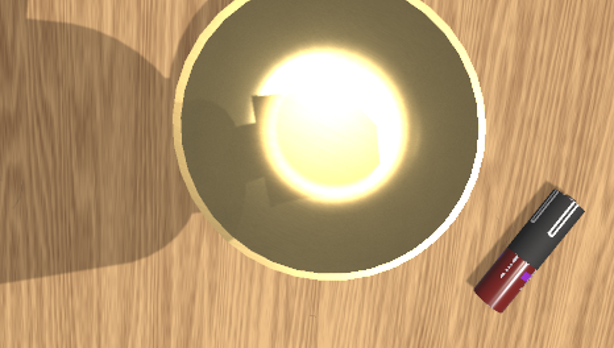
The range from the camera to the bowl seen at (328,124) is 23 cm.
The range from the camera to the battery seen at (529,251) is 22 cm.
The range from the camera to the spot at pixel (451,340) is 25 cm.
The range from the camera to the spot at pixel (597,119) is 23 cm.
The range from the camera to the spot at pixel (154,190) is 24 cm.
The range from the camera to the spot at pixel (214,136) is 22 cm.
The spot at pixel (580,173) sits 23 cm from the camera.
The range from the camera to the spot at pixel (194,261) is 25 cm.
